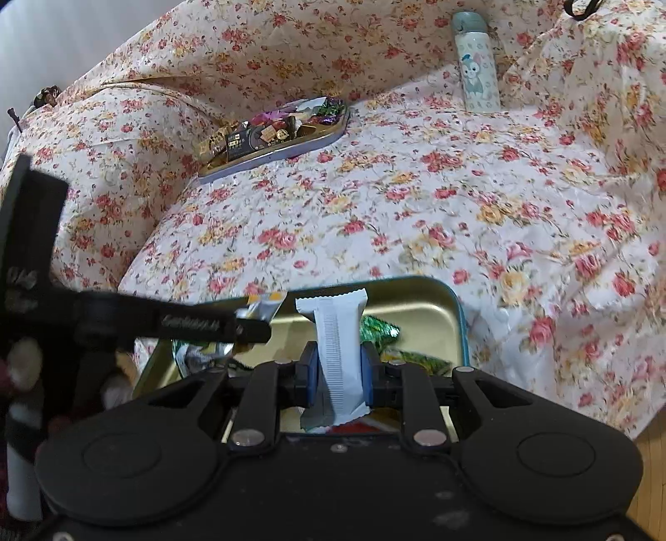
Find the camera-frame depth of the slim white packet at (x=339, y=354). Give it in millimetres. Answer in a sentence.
Along the camera's viewing axis, the slim white packet at (x=339, y=354) is 127 millimetres out.
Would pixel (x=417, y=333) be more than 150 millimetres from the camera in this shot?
yes
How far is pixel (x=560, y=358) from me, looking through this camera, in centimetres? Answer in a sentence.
The estimated depth of pixel (x=560, y=358) from the camera is 21.1 centimetres.
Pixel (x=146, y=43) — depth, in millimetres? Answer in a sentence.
The distance between the lens and pixel (x=146, y=43) is 462 millimetres.
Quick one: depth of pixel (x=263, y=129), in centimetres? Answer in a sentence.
The estimated depth of pixel (x=263, y=129) from the camera is 50.3 centimetres.
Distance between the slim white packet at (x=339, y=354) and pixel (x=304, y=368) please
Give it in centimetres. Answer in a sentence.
The slim white packet at (x=339, y=354) and pixel (x=304, y=368) sit about 2.8 centimetres from each other.
